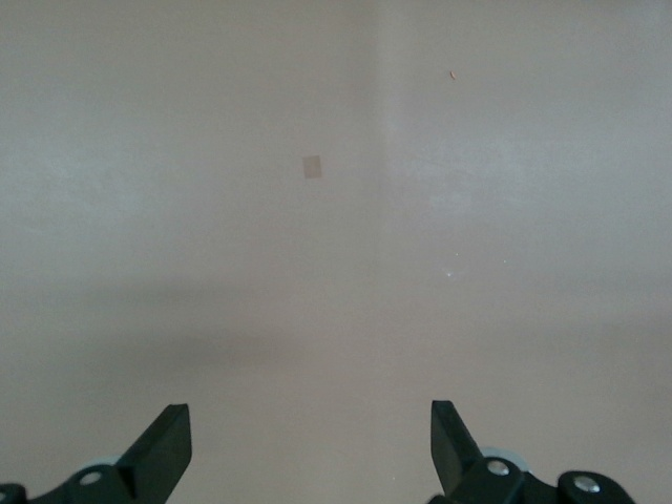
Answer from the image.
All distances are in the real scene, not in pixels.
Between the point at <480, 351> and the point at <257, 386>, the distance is 32.8 cm.
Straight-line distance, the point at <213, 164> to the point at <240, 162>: 3.7 cm.
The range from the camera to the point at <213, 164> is 55.4 cm.
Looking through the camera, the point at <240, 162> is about 55.5 cm away.
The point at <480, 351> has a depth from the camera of 59.4 cm.
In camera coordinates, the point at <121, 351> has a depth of 57.4 cm.
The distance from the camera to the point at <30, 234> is 55.3 cm.
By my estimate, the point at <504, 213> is 57.5 cm from the camera.
